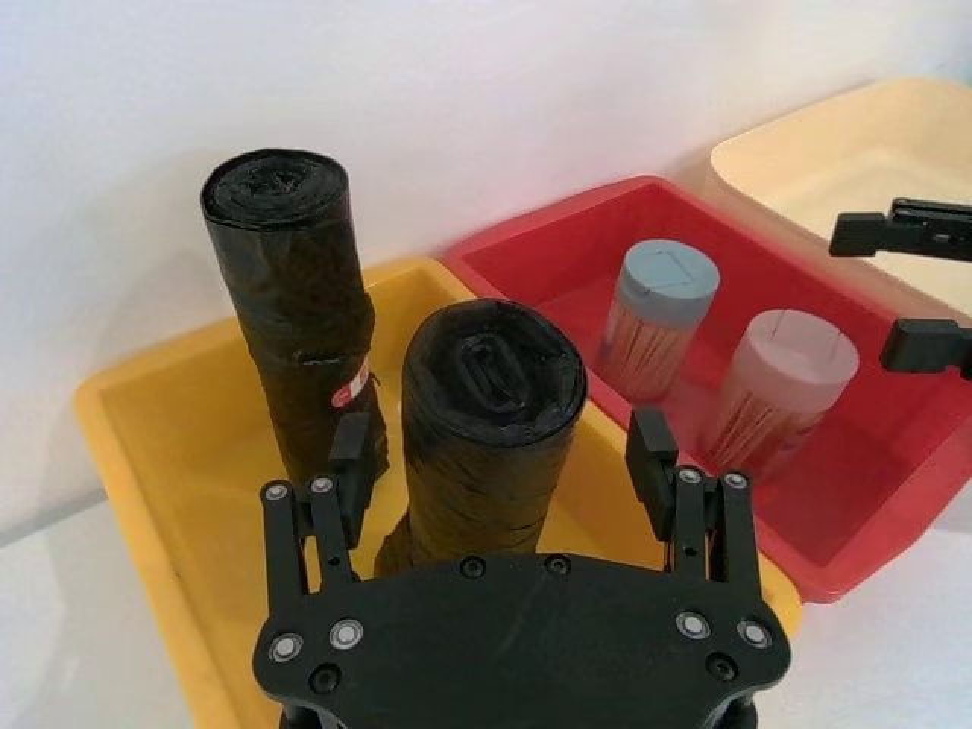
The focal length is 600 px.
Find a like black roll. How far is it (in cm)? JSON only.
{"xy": [296, 274], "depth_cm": 18.9}
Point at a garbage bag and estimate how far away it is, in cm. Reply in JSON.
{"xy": [486, 388], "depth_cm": 14.0}
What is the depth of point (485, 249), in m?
0.348
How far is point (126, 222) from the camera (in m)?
0.232
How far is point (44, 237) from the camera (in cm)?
21.7
